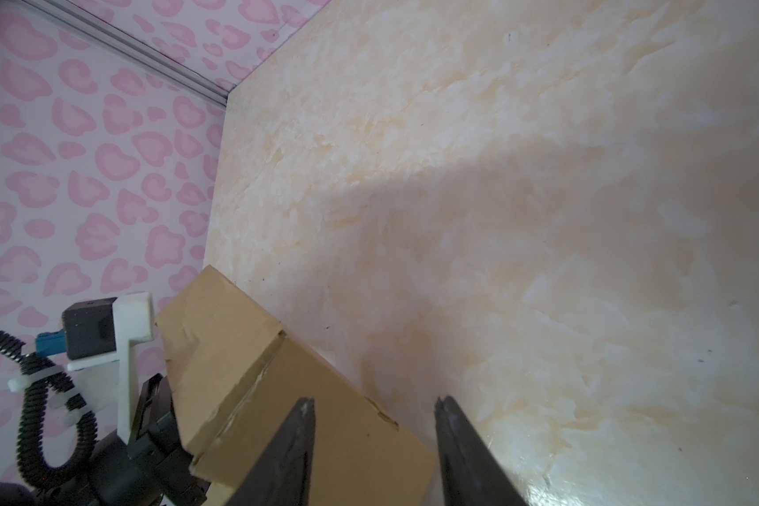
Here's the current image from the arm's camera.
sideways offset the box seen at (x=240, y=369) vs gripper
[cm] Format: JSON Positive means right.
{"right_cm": -6}
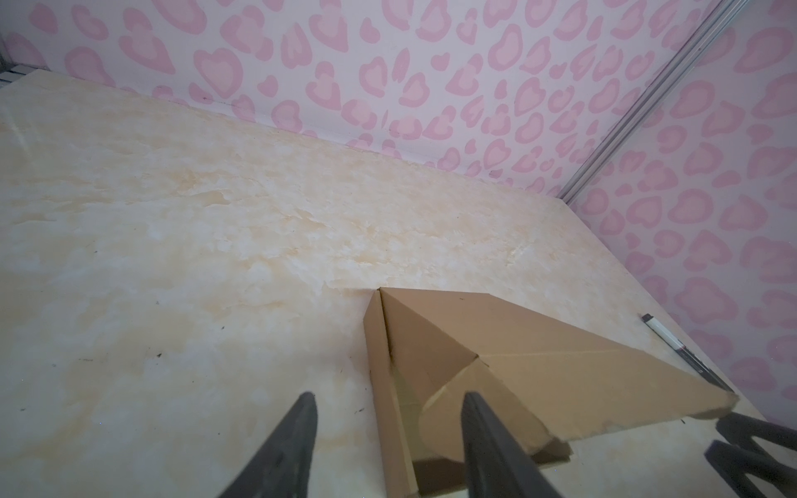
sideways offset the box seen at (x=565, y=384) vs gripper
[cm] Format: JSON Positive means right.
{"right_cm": 9}
